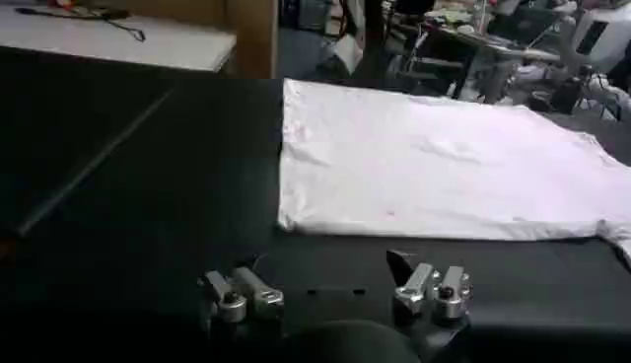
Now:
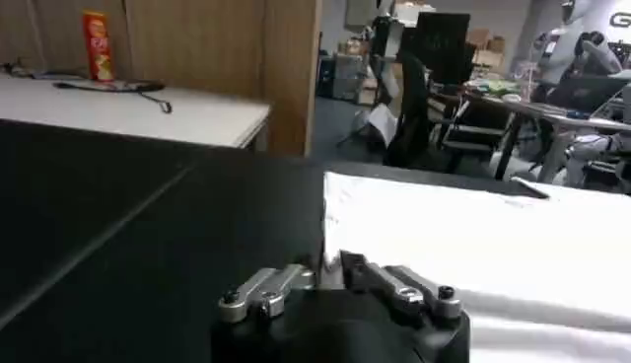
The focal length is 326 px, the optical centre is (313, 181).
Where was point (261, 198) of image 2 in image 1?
[236, 108]
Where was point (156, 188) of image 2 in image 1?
[153, 101]
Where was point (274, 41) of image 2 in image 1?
out of view
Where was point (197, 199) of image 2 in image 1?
[187, 108]
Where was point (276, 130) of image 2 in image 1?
[242, 59]
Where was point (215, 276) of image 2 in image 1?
[211, 151]
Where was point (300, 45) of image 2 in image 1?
out of view
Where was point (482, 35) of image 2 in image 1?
out of view
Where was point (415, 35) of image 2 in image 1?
out of view
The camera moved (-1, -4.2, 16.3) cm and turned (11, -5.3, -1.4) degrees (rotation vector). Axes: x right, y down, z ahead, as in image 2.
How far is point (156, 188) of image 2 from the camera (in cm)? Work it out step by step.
Same point in image 1: (153, 101)
Lens distortion: small
Corrected for the turn = (153, 101) rotated by (-11, 5.3, 1.4) degrees = (194, 164)
Parallax in x = 194 - 156 = 38 px
Pixels from centre = 194 - 313 = -119 px
Depth = (focal length * move right - pixels from centre * move ahead) / parallax = (326 * (-1) - (-119) * 16.3) / 38 = (-326 - (-1939.7)) / 38 = 1613.7 / 38 = 42.5 cm
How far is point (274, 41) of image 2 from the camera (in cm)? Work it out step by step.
Same point in image 1: out of view, so can't triangulate
Depth by eye: about 118.2 cm
